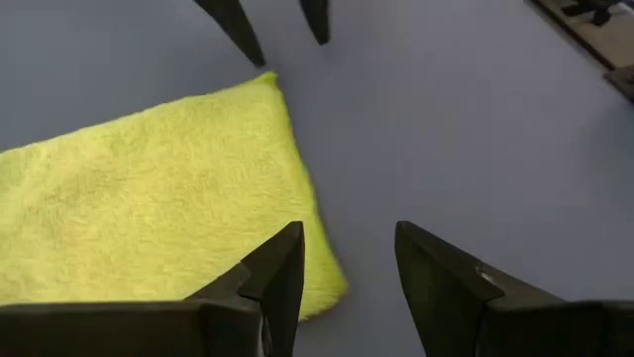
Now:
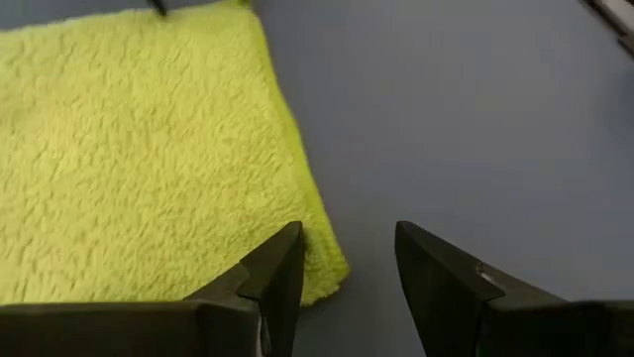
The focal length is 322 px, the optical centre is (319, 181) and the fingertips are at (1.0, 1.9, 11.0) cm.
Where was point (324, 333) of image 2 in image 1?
[327, 340]
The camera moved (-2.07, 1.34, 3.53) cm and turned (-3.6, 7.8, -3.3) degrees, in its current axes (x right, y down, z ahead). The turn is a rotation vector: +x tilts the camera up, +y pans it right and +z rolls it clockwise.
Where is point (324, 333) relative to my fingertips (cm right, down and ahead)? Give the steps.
Same point in image 1: (327, 340)
Lens distortion: small
With the camera's turn undone = (327, 340) rotated by (3.6, -7.8, 3.3) degrees = (275, 316)
Disparity in x = 275 - 324 = -49 px
Pixels from centre = 275 - 319 = -44 px
Depth = (focal length * move right - pixels from centre * move ahead) / disparity = (322 * (-2.07) - (-44) * 3.53) / (-49) = (-666.54 - (-155.32)) / (-49) = -511.22 / (-49) = 10.4 cm
Right of the camera = (x - centre x) * depth / focal length = (324 - 319) * 10.4 / 322 = 0.2 cm
Down from the camera = (y - centre y) * depth / focal length = (333 - 181) * 10.4 / 322 = 4.9 cm
From the fingertips = (right, down, depth) - fingertips = (0.2, 4.9, 10.4) - (1.0, 1.9, 11.0) = (-0.8, 3.0, -0.6) cm
Would the fingertips close on that exact spot? no
